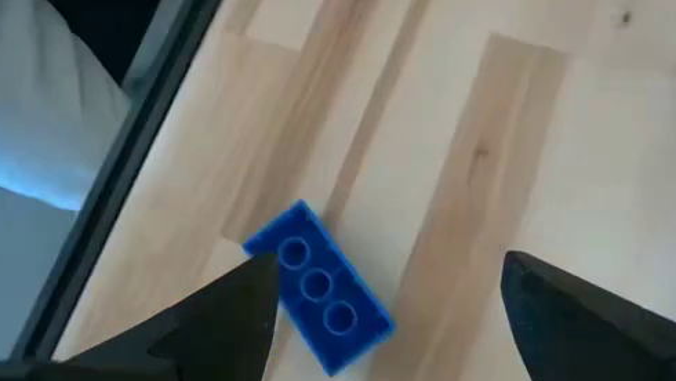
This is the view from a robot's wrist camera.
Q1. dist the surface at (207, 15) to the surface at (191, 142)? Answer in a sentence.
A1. distance from the surface at (207, 15) to the surface at (191, 142) is roughly 71 millimeters

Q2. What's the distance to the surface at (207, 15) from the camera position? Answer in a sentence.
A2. Relative to the camera, the surface at (207, 15) sits at a depth of 240 millimeters.

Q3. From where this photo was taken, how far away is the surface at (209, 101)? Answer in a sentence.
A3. Seen from the camera, the surface at (209, 101) lies at a depth of 229 millimeters.

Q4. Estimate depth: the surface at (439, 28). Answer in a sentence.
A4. In camera coordinates, the surface at (439, 28) has a depth of 216 millimeters.

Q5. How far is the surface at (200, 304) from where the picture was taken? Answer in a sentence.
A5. Seen from the camera, the surface at (200, 304) lies at a depth of 75 millimeters.

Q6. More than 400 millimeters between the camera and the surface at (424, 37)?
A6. No.

